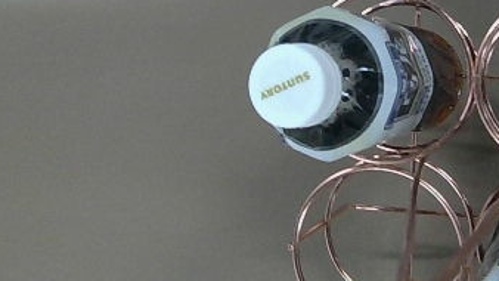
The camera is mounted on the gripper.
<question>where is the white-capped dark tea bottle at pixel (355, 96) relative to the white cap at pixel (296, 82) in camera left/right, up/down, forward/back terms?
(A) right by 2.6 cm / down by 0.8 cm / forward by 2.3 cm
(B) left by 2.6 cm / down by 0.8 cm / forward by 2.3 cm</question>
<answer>A</answer>
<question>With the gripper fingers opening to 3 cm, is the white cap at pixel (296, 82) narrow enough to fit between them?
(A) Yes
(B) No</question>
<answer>B</answer>
